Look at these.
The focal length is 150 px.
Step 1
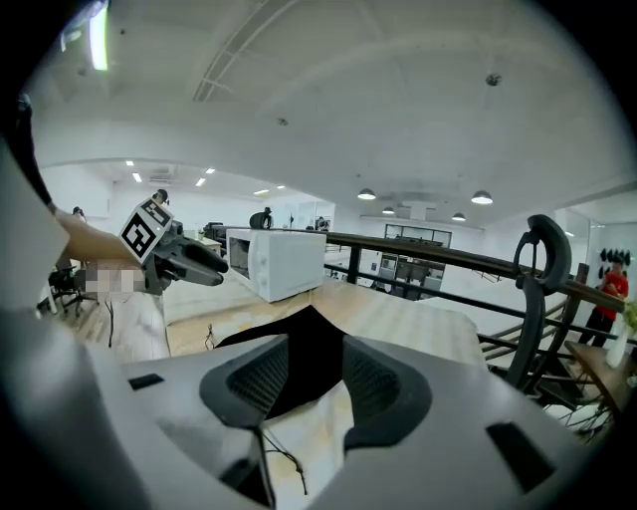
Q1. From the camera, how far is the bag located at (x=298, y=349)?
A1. I'd say 12.4 inches.

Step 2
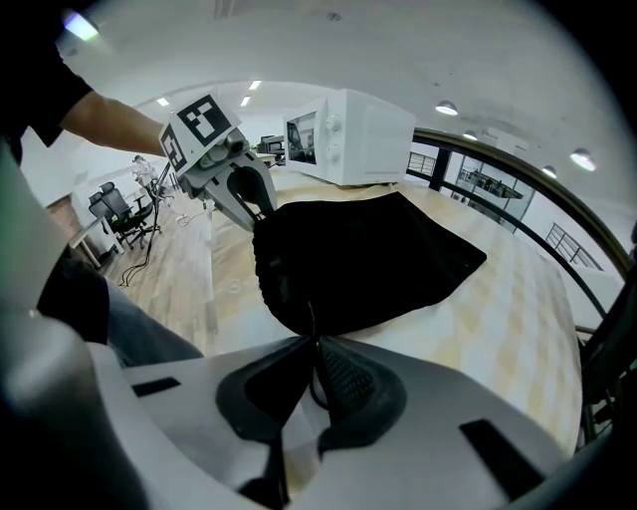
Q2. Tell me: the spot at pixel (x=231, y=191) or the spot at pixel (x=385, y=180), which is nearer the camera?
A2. The spot at pixel (x=231, y=191) is the nearer one.

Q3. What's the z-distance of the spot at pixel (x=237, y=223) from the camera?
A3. Looks like 7.7 inches.

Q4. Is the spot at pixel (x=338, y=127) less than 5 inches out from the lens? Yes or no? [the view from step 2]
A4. no

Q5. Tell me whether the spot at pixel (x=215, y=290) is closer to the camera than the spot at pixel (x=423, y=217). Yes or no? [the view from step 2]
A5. yes

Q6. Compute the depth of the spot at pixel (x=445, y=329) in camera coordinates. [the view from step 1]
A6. About 15.7 inches from the camera.

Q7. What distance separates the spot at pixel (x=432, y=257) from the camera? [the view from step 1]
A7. About 25.4 inches from the camera.

